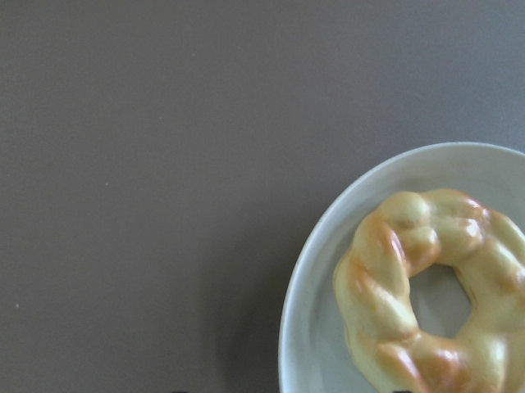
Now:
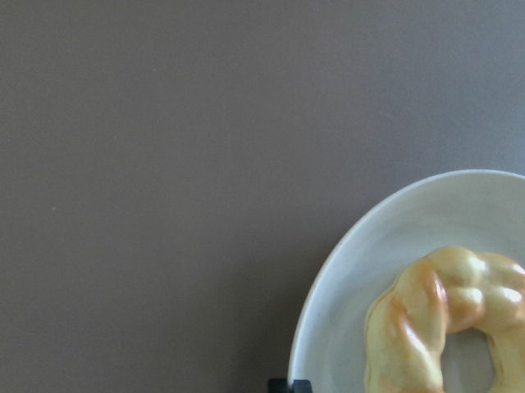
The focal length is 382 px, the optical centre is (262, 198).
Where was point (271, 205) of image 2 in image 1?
[299, 183]
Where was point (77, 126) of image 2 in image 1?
[118, 106]
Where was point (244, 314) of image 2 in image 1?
[273, 285]
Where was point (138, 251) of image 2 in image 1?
[174, 223]
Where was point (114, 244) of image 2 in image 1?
[152, 216]
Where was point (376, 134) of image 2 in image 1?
[400, 118]
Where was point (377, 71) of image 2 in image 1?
[401, 58]
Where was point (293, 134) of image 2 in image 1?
[320, 117]
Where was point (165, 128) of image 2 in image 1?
[199, 109]
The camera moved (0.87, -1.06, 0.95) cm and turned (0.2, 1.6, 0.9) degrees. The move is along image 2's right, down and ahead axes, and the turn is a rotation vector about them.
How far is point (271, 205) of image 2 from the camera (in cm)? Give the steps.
In image 1: (299, 183)
Lens distortion: small
Without the rotation = (299, 183) rotated by (-0.2, -1.6, -0.9) degrees = (288, 184)
Parallax in y = 184 - 205 = -21 px
Pixels from centre = 184 - 198 = -14 px
Depth = (focal length · move down - pixels from centre · move ahead) / parallax = (382 · (-1.06) - (-14) · 0.95) / (-21) = (-404.92 - (-13.3)) / (-21) = -391.62 / (-21) = 18.6 cm
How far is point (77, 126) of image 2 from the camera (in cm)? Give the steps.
In image 1: (118, 106)
Lens distortion: small
Without the rotation = (118, 106) rotated by (-0.2, -1.6, -0.9) degrees = (104, 109)
Parallax in x = 104 - 77 = 27 px
Pixels from centre = 104 - 262 = -158 px
Depth = (focal length · move right - pixels from centre · move ahead) / parallax = (382 · 0.87 - (-158) · 0.95) / 27 = (332.34 - (-150.1)) / 27 = 482.44 / 27 = 17.9 cm
